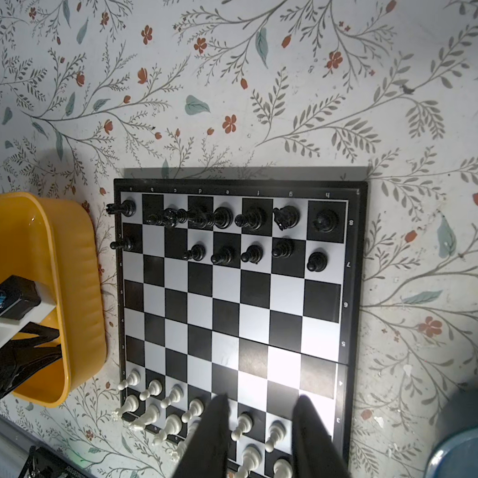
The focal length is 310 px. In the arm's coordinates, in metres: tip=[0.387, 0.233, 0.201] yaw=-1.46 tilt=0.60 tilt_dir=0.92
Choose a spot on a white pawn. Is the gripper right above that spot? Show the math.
White pawn: at (251, 458)
Where the gripper would land: (353, 290)
Offset right in the image ≈ -0.095 m
Offset up in the image ≈ -0.164 m
Image right, in the arm's axes = (cos(yaw), sin(yaw)) = (cos(-1.46), sin(-1.46)) = (0.111, -0.994)
Image up, in the arm's axes = (-sin(yaw), cos(yaw)) = (0.994, 0.111)
Move = offset right · image right + offset up · image up = -0.095 · (0.111, -0.994) + (-0.164) · (0.994, 0.111) = (-0.174, 0.076) m
New position = tip + move = (0.387, 0.233) + (-0.174, 0.076) = (0.213, 0.309) m
Distance to move = √((-0.174)² + 0.076²) = 0.190 m
Lined up (within 0.02 m)? 0.190 ≥ 0.02, so no
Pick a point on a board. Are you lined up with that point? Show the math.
Board: at (245, 331)
Where the gripper would land: (353, 290)
Offset right in the image ≈ -0.102 m
Offset up in the image ≈ -0.047 m
Image right, in the arm's axes = (cos(yaw), sin(yaw)) = (cos(-1.46), sin(-1.46)) = (0.111, -0.994)
Image up, in the arm's axes = (-sin(yaw), cos(yaw)) = (0.994, 0.111)
Move = offset right · image right + offset up · image up = -0.102 · (0.111, -0.994) + (-0.047) · (0.994, 0.111) = (-0.058, 0.096) m
New position = tip + move = (0.387, 0.233) + (-0.058, 0.096) = (0.329, 0.329) m
Distance to move = √((-0.058)² + 0.096²) = 0.112 m
Lined up (within 0.02 m)? 0.112 ≥ 0.02, so no
